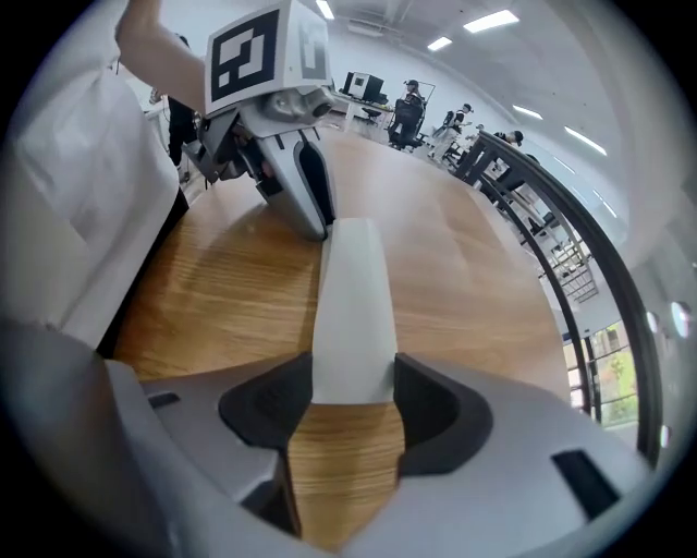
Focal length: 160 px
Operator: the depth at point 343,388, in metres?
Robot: 0.097 m.
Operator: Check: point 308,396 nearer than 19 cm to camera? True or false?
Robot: True.
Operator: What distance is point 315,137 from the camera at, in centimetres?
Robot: 13.8 cm.
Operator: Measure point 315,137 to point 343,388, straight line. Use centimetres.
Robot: 22.2 cm.
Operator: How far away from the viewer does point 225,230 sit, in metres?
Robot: 0.151 m.
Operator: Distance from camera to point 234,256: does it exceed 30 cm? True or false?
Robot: False.
